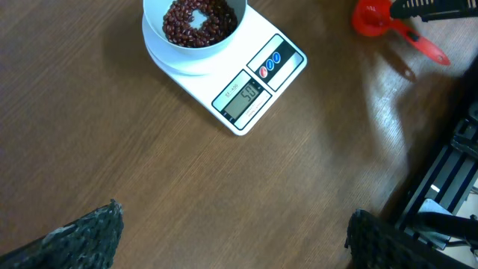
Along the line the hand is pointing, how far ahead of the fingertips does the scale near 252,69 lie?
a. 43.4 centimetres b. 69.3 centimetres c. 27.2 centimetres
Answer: c
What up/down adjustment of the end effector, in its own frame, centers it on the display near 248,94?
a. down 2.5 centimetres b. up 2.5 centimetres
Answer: a
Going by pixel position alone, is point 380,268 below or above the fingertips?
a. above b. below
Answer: b
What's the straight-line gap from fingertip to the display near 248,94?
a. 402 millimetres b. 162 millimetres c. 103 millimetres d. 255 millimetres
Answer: d
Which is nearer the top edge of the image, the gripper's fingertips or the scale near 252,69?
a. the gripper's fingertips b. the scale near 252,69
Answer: b
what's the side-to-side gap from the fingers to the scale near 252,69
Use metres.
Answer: Right 0.019 metres
